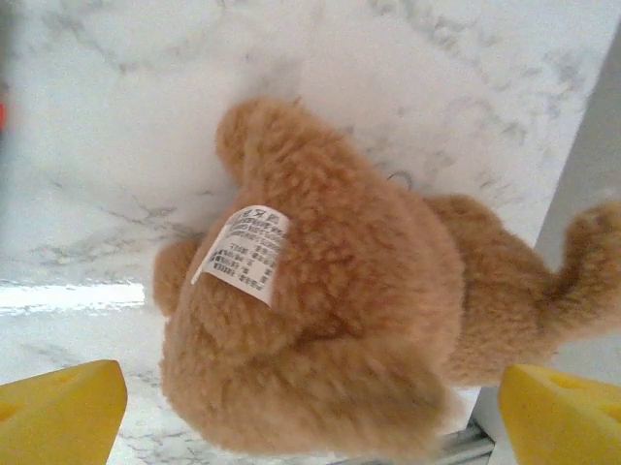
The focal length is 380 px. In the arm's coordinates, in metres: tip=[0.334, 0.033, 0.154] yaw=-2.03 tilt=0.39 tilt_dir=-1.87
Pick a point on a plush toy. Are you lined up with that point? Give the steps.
Plush toy: at (342, 297)
Going straight down, the gripper lands at: (277, 319)
Error right in the image ≈ 0.021 m
Error up in the image ≈ 0.004 m
Image right, in the arm's axes = (cos(yaw), sin(yaw)) = (cos(-2.03), sin(-2.03)) = (-0.443, -0.896)
Image up, in the arm's axes = (-sin(yaw), cos(yaw)) = (0.896, -0.443)
Move = error right × image right + error up × image up = 0.021 × (-0.443, -0.896) + 0.004 × (0.896, -0.443) = (-0.006, -0.021) m
Target = tip + move = (0.334, 0.033) + (-0.006, -0.021) = (0.328, 0.012) m
Distance to move = √((-0.006)² + (-0.021)²) = 0.022 m
Lined up (within 0.02 m)? 0.022 ≥ 0.02, so no
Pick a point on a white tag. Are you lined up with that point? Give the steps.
White tag: at (243, 256)
Going straight down, the gripper lands at: (277, 319)
Error right in the image ≈ -0.006 m
Error up in the image ≈ 0.015 m
Image right, in the arm's axes = (cos(yaw), sin(yaw)) = (cos(-2.03), sin(-2.03)) = (-0.443, -0.896)
Image up, in the arm's axes = (-sin(yaw), cos(yaw)) = (0.896, -0.443)
Move = error right × image right + error up × image up = -0.006 × (-0.443, -0.896) + 0.015 × (0.896, -0.443) = (0.016, -0.001) m
Target = tip + move = (0.334, 0.033) + (0.016, -0.001) = (0.350, 0.032) m
Distance to move = √(0.016² + (-0.001)²) = 0.016 m
Lined up (within 0.02 m)? 0.016 < 0.02, so yes
